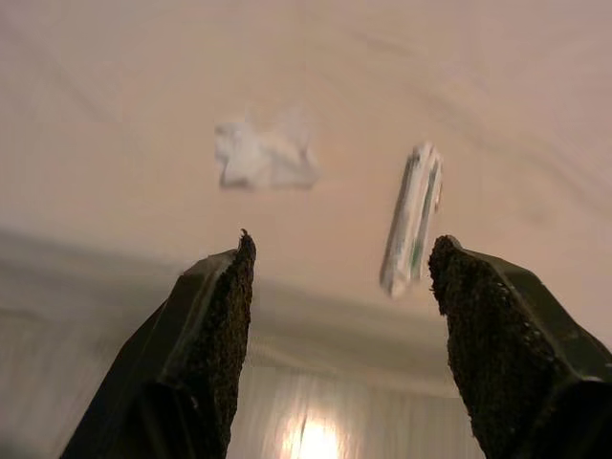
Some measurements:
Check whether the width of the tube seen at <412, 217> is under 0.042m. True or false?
true

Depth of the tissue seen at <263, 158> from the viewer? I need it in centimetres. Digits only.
31.3

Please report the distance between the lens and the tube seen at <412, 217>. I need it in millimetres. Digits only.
307

